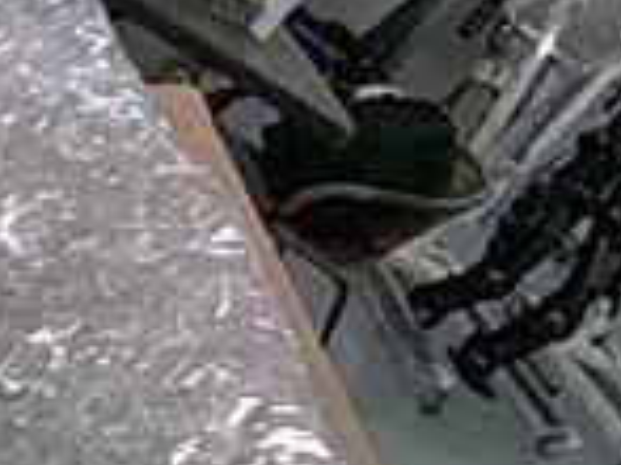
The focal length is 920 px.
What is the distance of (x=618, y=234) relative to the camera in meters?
3.252

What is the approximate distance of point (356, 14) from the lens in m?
5.750

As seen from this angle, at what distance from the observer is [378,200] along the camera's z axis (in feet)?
6.195

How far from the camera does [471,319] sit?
3.750m

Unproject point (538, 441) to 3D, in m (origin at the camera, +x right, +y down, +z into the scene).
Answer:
(0.760, 0.714, 3.427)

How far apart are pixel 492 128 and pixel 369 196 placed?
1.954 m

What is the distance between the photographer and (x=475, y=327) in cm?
377.2

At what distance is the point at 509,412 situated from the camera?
11.620 feet

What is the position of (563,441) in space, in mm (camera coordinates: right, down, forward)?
(847, 714, 3446)

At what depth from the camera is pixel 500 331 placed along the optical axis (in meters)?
3.401

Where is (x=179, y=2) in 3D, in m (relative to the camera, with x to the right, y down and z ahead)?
(-0.213, -0.375, 1.460)

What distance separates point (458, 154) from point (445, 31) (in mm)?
2806

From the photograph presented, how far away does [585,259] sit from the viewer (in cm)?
329.3

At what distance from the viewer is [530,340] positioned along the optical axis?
11.058 ft
